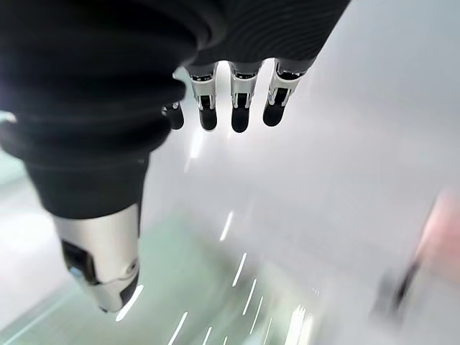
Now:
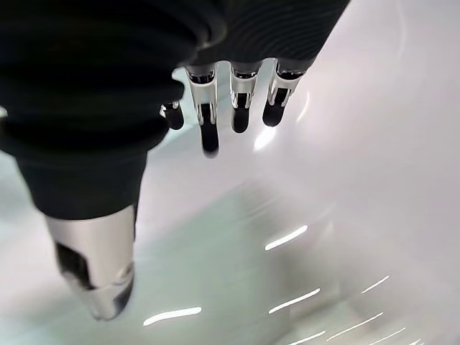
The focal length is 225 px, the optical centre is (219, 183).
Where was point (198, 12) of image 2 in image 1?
on the gripper
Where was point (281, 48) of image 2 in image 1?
on the gripper
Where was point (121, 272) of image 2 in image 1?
on the gripper
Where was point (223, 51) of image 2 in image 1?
on the gripper
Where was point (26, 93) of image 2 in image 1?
on the gripper
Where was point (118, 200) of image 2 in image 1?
on the gripper
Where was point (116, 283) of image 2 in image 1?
on the gripper
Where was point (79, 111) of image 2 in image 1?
on the gripper
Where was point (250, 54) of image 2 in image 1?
on the gripper
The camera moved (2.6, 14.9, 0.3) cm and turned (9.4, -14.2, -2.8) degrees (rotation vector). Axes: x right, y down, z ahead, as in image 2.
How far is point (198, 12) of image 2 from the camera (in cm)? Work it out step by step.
Match in image 1: it moves with the camera, so can't triangulate
Depth ≈ 5.5 cm
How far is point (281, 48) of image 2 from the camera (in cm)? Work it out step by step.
Match in image 1: it moves with the camera, so can't triangulate
Depth ≈ 8.4 cm
